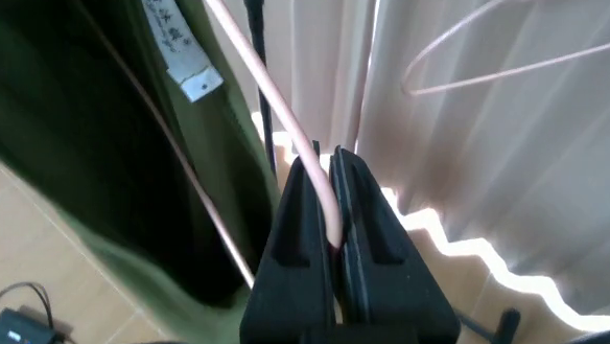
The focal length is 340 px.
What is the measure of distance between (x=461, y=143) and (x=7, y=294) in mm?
1495

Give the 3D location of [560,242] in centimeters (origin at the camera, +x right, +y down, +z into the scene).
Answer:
(69.9, 19.2, 92.8)

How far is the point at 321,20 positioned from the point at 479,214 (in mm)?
717

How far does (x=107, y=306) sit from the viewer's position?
1.089 metres

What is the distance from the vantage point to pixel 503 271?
1.045 meters

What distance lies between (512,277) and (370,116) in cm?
66.0

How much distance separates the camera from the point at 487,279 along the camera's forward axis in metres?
1.038

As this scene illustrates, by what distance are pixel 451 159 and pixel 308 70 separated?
0.453 metres

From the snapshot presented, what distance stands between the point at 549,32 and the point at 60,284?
4.948 ft

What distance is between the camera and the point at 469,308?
0.995 metres

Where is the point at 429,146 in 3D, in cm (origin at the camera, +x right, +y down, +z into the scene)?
(33.4, -6.7, 91.7)

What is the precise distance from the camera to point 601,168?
2.369 feet

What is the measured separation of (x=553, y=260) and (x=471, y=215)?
265mm

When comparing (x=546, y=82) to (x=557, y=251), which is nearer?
(x=546, y=82)

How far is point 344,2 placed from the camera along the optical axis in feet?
2.445

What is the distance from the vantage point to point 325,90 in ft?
3.156

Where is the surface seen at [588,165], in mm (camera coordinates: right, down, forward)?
(609, -13, 730)

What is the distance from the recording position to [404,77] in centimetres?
79.0

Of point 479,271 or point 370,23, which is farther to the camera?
point 479,271

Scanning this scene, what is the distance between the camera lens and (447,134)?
0.852 meters

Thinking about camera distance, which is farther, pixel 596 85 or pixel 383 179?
pixel 383 179
